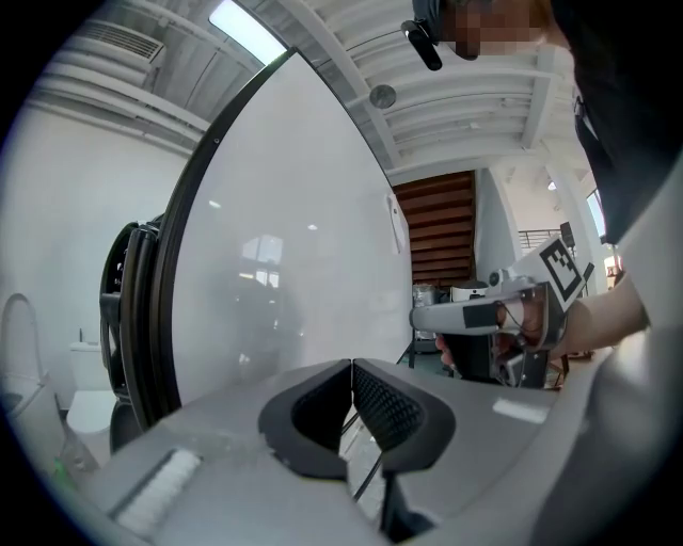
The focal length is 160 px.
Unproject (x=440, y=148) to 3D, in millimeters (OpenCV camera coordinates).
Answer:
(1086, -1459, 1388)

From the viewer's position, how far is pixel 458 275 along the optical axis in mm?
2752

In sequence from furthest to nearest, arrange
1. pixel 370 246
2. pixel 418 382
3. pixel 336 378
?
pixel 370 246 > pixel 336 378 > pixel 418 382

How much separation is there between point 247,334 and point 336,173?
1.154ft

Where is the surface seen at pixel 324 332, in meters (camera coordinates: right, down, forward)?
(-0.033, 0.093, 0.259)

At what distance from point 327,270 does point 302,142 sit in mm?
233

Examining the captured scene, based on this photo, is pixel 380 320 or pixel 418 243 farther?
pixel 418 243

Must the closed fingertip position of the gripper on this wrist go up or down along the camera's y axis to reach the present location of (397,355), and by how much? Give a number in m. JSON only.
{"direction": "down", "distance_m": 0.326}

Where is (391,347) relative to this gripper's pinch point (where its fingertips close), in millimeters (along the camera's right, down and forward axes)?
(180, 235, 502)

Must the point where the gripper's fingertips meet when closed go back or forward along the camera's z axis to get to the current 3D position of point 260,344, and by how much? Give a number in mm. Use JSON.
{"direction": "forward", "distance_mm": 47}

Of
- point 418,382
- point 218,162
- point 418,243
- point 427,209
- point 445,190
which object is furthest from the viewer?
point 418,243

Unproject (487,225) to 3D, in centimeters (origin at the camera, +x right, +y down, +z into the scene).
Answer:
(211.3, -75.9, 187.4)

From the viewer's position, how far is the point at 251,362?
0.14 metres

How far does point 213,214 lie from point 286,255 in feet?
0.32

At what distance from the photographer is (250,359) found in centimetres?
14.3

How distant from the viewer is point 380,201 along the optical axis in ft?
1.99

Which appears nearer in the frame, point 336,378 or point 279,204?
point 336,378

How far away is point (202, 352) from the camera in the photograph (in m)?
0.10

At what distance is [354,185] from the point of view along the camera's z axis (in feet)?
1.33

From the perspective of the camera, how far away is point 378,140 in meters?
1.38

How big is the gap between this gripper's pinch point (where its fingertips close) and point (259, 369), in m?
0.12

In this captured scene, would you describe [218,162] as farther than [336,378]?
Yes

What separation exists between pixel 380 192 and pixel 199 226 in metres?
0.66

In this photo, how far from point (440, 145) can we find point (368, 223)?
1.92 metres

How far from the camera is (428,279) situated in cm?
307.2

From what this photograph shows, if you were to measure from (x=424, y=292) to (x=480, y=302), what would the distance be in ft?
8.73

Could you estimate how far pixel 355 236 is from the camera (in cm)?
38.7
